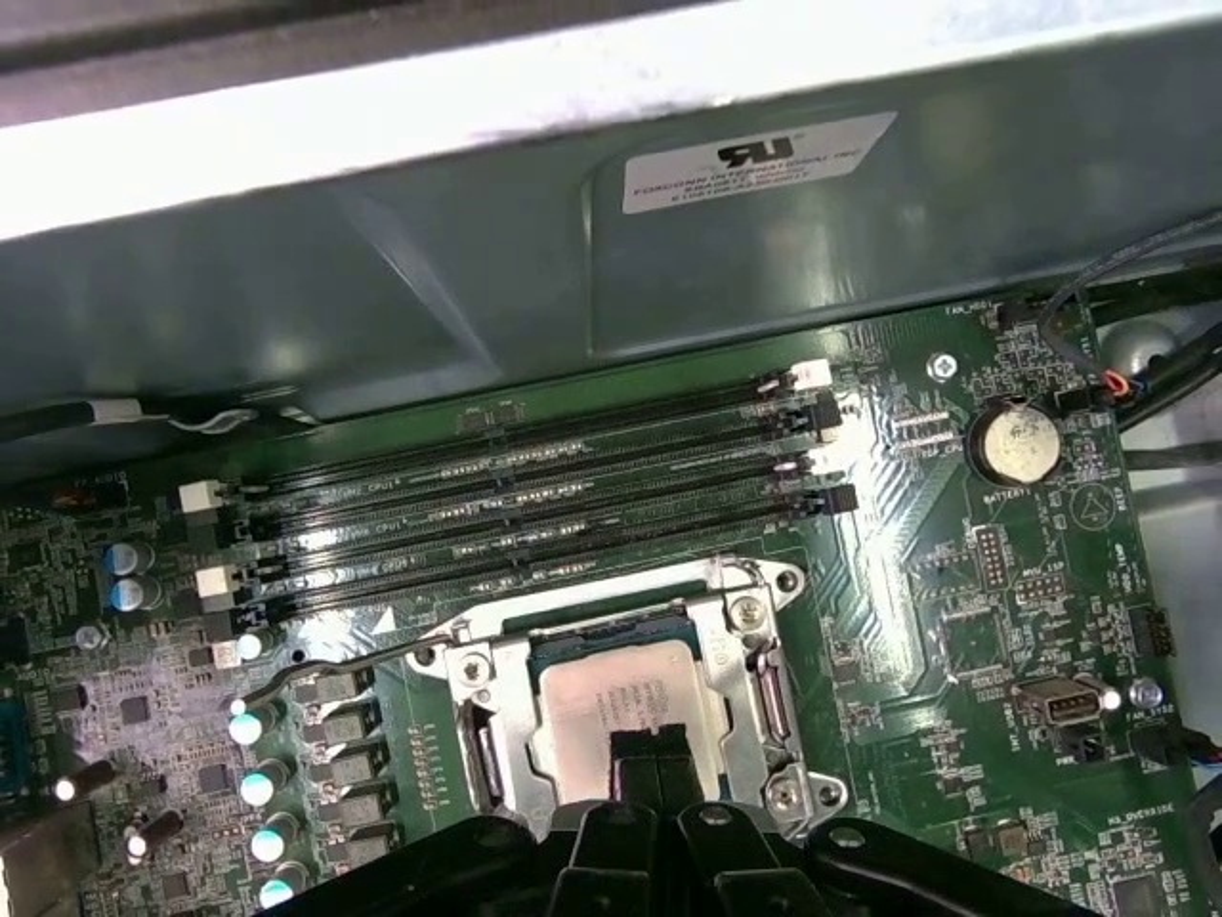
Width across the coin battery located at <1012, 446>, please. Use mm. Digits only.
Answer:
24
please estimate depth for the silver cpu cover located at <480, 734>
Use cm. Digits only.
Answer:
18.9
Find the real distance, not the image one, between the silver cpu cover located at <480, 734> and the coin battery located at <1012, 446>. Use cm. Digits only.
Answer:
15.4
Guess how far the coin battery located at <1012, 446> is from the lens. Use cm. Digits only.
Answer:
19.3
